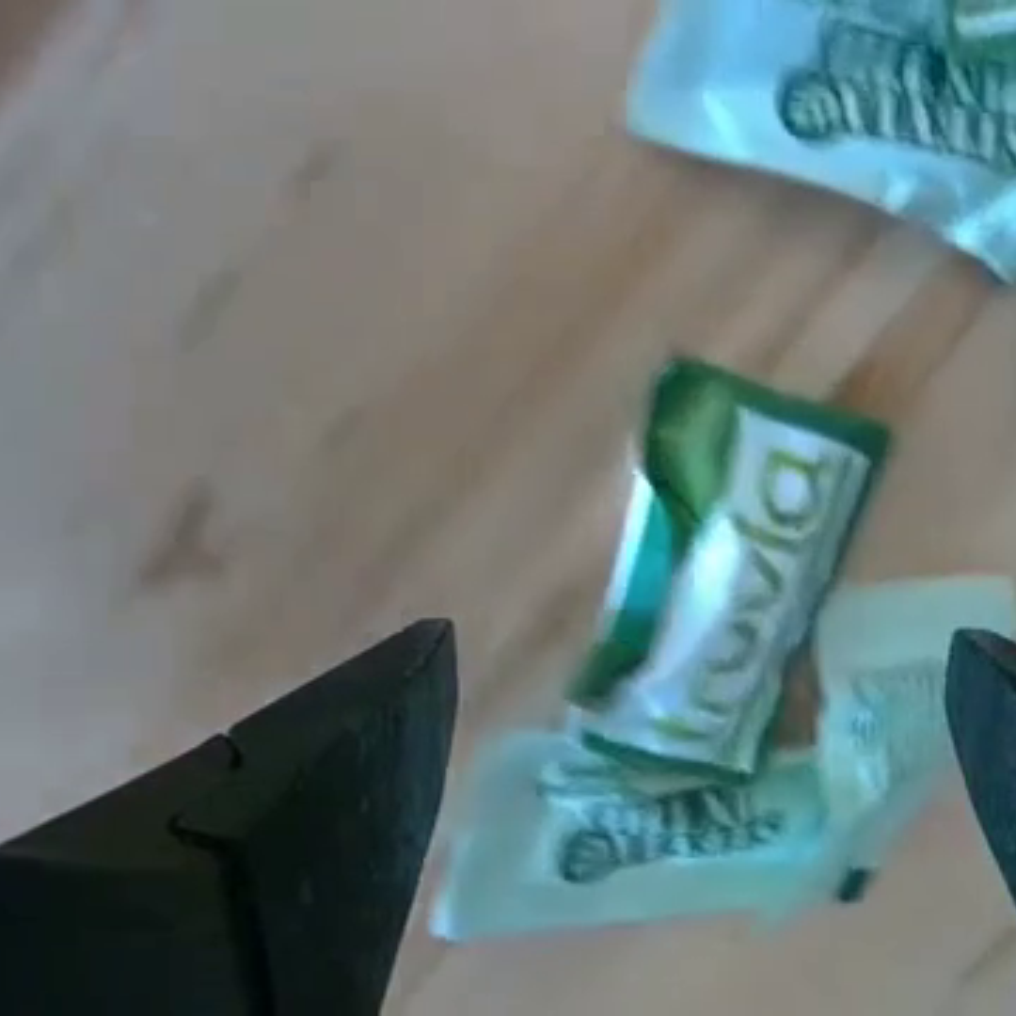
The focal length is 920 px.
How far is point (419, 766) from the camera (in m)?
0.093
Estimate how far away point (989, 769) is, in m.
0.101
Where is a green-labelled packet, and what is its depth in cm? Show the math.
Location: (760, 464)
Opposite edges: (656, 760), (778, 393)
Size in the image = √((778 - 656)² + (760 - 393)²) = 387 px
True size ≈ 5.2 cm
Distance = focal length · true size / size in the image = 920 · 5.2 / 387 = 12.4 cm
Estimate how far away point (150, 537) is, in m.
0.100
